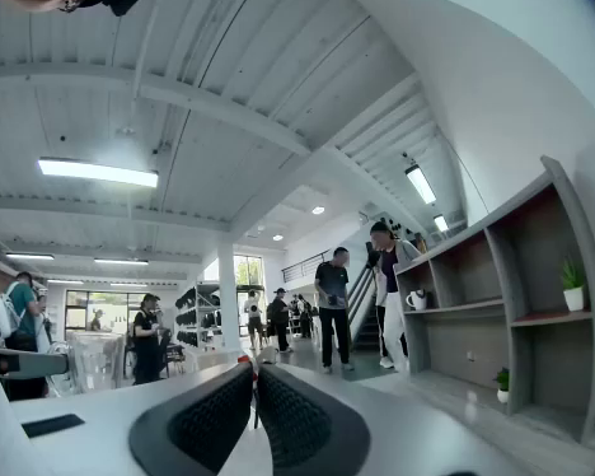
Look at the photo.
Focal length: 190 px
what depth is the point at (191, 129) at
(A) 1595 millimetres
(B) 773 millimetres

A

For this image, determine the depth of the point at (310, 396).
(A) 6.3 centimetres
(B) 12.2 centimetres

A

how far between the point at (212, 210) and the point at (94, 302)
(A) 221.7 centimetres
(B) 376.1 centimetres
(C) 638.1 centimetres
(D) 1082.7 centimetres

B

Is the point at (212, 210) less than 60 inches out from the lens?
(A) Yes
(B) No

B

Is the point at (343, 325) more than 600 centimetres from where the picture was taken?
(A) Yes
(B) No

B

